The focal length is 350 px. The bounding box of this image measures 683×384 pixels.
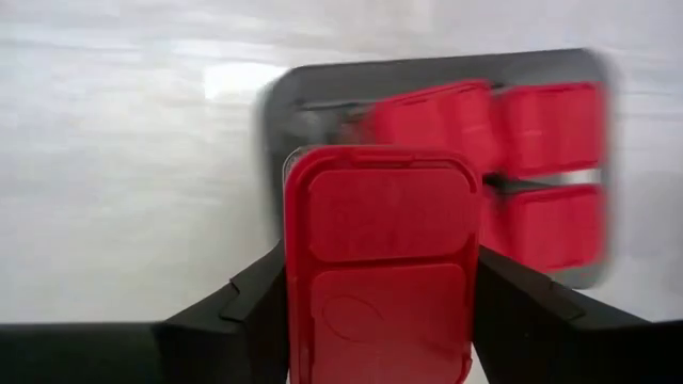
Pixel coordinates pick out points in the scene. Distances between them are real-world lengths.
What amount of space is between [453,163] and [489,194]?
10.5 centimetres

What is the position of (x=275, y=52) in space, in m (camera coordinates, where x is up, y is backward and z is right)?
(0.091, -0.218, -0.044)

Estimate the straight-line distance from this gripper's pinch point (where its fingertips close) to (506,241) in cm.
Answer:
9.5

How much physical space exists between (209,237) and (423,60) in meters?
0.178

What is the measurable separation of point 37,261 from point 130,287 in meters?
0.055

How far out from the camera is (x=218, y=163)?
0.731 feet

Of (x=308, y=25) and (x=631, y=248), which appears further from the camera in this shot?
(x=631, y=248)

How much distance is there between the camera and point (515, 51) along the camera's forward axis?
9.82 inches

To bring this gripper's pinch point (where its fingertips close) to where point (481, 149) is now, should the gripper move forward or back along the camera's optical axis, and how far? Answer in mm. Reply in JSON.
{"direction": "forward", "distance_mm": 50}

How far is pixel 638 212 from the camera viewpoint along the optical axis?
0.297m

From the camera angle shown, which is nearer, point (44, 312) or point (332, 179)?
point (332, 179)

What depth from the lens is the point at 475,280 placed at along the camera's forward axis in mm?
86

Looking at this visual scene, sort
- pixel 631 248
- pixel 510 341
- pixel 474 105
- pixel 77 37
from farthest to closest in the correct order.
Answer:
pixel 631 248 > pixel 77 37 > pixel 474 105 > pixel 510 341

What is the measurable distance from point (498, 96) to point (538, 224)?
0.222ft

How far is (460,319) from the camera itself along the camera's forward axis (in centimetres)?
8.3

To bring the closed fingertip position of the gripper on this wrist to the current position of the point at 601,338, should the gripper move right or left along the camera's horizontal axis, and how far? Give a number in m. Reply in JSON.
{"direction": "right", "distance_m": 0.028}

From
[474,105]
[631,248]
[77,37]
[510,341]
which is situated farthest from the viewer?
[631,248]

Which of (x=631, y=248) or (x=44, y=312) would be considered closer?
(x=44, y=312)

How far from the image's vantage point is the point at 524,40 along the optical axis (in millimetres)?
250

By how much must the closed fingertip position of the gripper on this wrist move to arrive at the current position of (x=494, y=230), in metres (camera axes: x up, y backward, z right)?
(0.002, -0.062, 0.064)

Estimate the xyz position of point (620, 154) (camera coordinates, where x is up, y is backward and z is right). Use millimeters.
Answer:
(35, -283, 228)

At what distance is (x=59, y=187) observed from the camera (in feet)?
0.680

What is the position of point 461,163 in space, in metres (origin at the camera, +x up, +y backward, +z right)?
(0.007, -0.078, 0.026)

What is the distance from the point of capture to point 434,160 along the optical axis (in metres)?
0.078

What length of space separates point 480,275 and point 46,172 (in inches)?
9.68

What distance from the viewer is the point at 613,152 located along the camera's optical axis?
28.1cm

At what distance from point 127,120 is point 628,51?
1.201 feet
